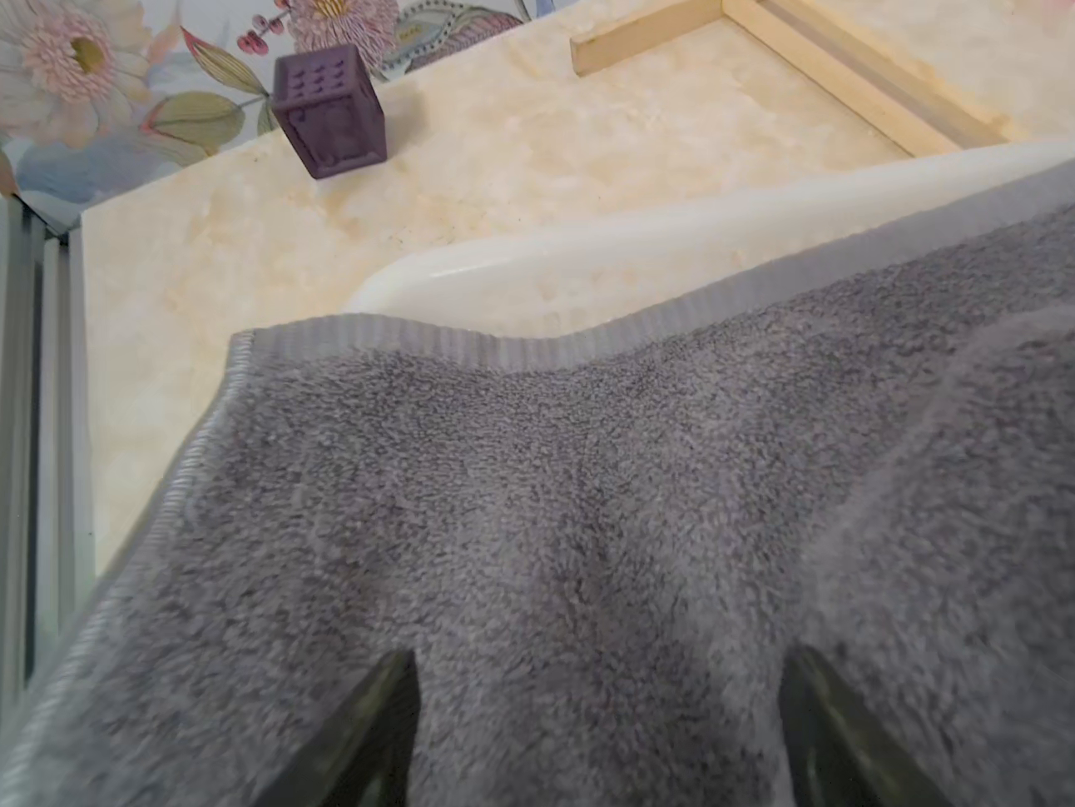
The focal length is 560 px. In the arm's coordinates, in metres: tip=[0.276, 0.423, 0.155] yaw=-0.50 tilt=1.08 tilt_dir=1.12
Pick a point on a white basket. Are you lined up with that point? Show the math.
White basket: at (552, 281)
Going straight down, the gripper lands at: (632, 746)
Gap right in the picture ≈ -0.022 m
Gap up in the picture ≈ 0.128 m
Picture right, in the arm's axes = (cos(yaw), sin(yaw)) = (cos(-0.50), sin(-0.50)) = (0.878, -0.479)
Picture up, in the arm's axes = (-sin(yaw), cos(yaw)) = (0.479, 0.878)
Move = gap right × picture right + gap up × picture up = -0.022 × (0.878, -0.479) + 0.128 × (0.479, 0.878) = (0.042, 0.123) m
Goal = tip + move = (0.276, 0.423) + (0.042, 0.123) = (0.318, 0.546) m
Length of the move = √(0.042² + 0.123²) = 0.130 m
Lined up (within 0.02 m)? 0.130 ≥ 0.02, so no
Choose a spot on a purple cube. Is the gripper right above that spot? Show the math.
Purple cube: at (324, 102)
Going straight down, the gripper lands at: (632, 746)
Gap right in the picture ≈ -0.190 m
Gap up in the picture ≈ 0.328 m
Picture right, in the arm's axes = (cos(yaw), sin(yaw)) = (cos(-0.50), sin(-0.50)) = (0.878, -0.479)
Picture up, in the arm's axes = (-sin(yaw), cos(yaw)) = (0.479, 0.878)
Move = gap right × picture right + gap up × picture up = -0.190 × (0.878, -0.479) + 0.328 × (0.479, 0.878) = (-0.010, 0.379) m
Goal = tip + move = (0.276, 0.423) + (-0.010, 0.379) = (0.266, 0.802) m
Length of the move = √((-0.010)² + 0.379²) = 0.379 m
Lined up (within 0.02 m)? 0.379 ≥ 0.02, so no
